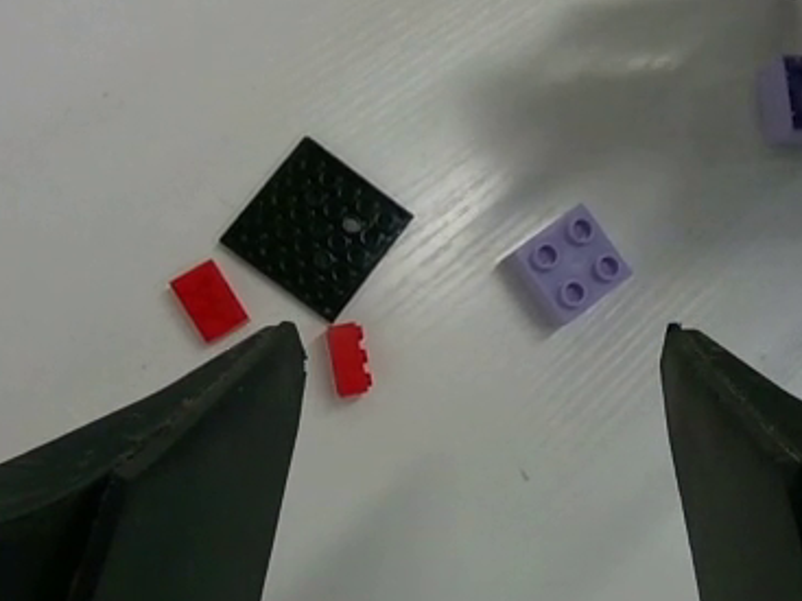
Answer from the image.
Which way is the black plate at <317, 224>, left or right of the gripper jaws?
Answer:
left
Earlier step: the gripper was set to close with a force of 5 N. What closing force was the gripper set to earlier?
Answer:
5 N
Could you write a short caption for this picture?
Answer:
A robot gripper hovers over a few toy building bricks scattered on a pale surface.
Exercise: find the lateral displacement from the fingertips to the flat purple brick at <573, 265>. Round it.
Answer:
right by 3 centimetres
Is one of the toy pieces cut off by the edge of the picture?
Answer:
Yes, one is.
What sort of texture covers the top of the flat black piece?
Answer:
It is covered in rows of small round bumps.
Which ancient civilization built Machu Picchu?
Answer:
The Inca
